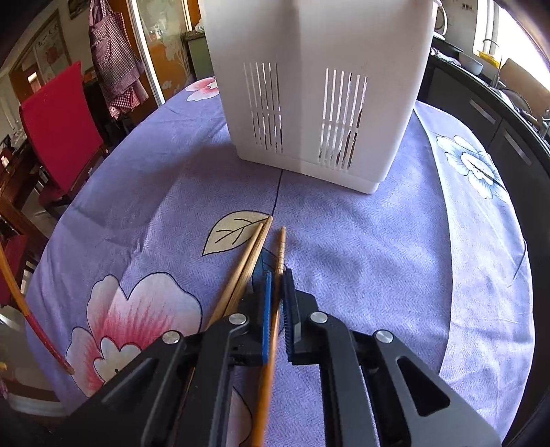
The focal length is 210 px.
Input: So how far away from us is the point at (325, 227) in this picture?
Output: Close to 149 millimetres.
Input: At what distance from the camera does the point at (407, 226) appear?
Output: It's 144 millimetres away.
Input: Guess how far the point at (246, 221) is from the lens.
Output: It's about 155 millimetres away.
